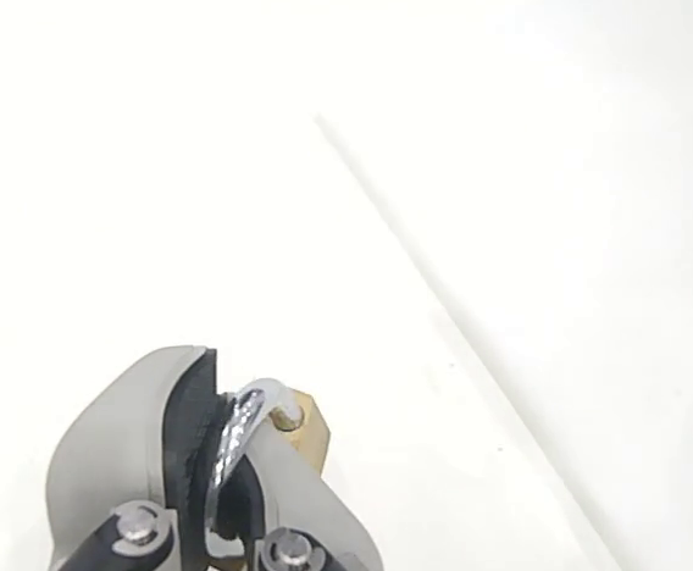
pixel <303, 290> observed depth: 18cm
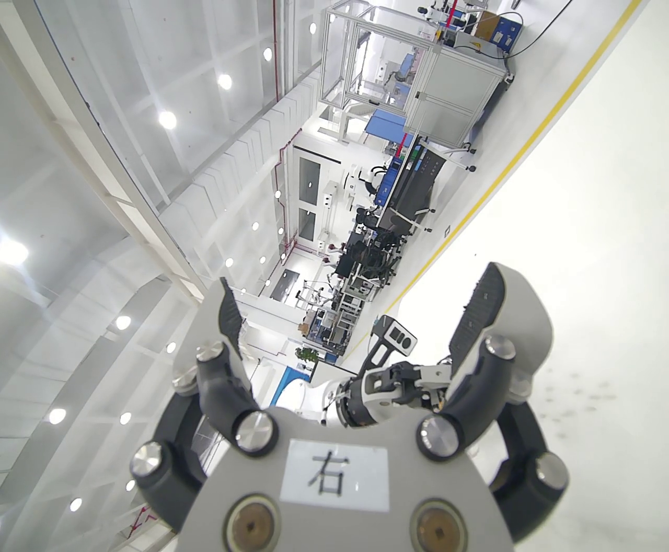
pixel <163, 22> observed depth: 275cm
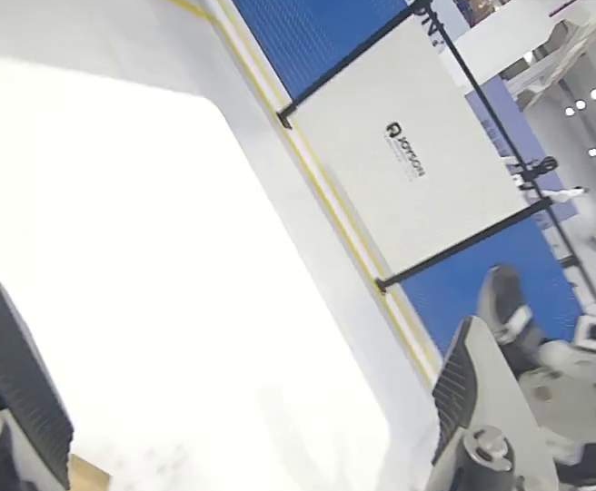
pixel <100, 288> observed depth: 32cm
